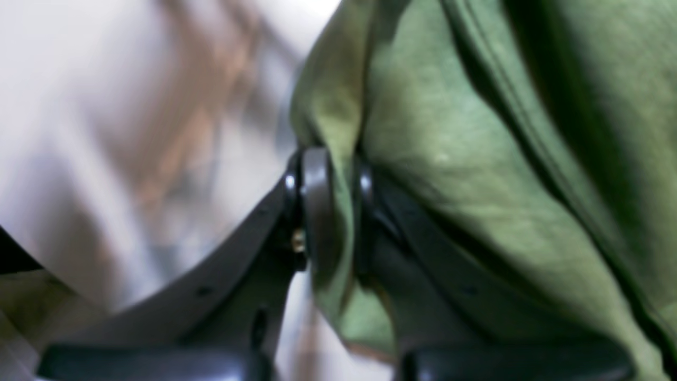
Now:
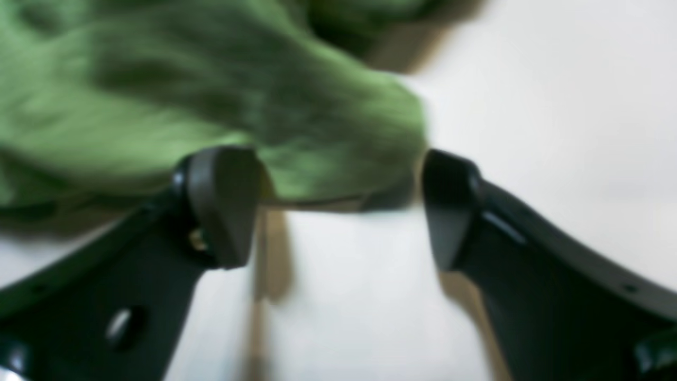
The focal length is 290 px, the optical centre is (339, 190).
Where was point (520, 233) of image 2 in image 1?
on the gripper
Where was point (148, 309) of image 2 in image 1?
on the gripper
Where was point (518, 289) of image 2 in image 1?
on the gripper
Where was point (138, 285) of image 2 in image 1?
on the gripper
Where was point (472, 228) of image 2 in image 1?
on the gripper
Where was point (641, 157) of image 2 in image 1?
out of view
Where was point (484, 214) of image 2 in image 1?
on the gripper
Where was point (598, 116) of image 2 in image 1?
out of view
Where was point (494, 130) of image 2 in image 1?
out of view
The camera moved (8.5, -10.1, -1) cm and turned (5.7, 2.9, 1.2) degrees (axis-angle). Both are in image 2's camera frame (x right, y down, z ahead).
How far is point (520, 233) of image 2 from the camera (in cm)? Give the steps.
Match in image 1: it moves with the camera, so can't triangulate
Depth by eye: about 6.3 cm
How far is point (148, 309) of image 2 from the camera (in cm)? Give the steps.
Match in image 1: it moves with the camera, so can't triangulate
Depth by eye: about 6.4 cm
